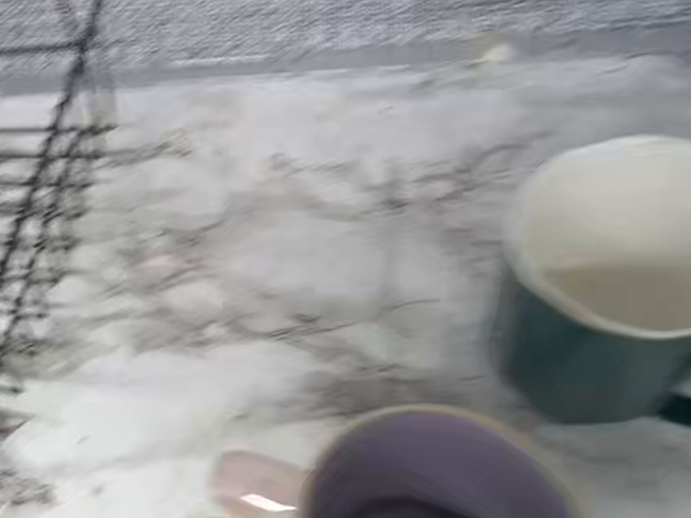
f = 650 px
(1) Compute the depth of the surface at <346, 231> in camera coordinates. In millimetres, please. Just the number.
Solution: 440
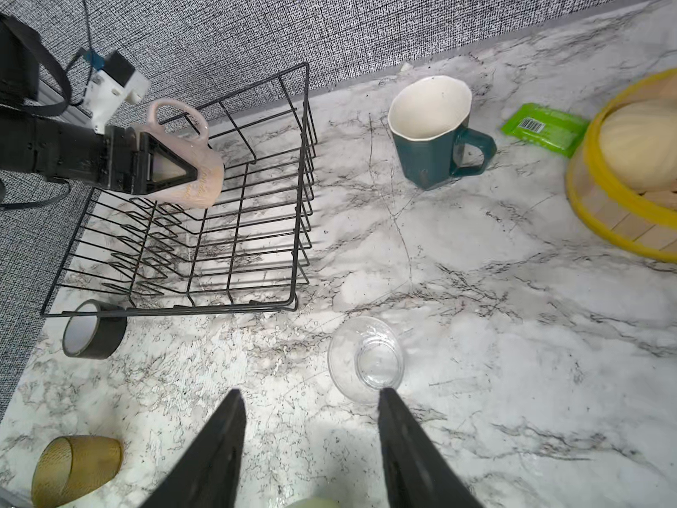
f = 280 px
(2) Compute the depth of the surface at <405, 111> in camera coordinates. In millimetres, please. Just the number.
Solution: 343
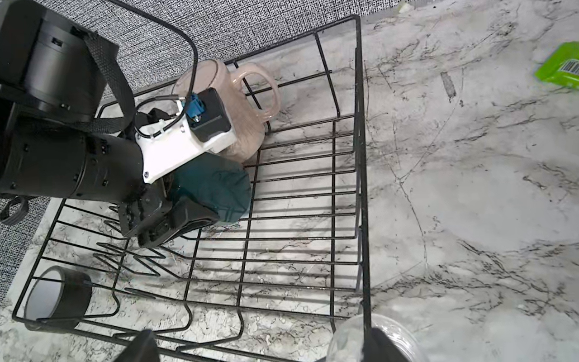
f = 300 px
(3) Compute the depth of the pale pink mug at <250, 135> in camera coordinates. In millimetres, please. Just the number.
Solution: 412
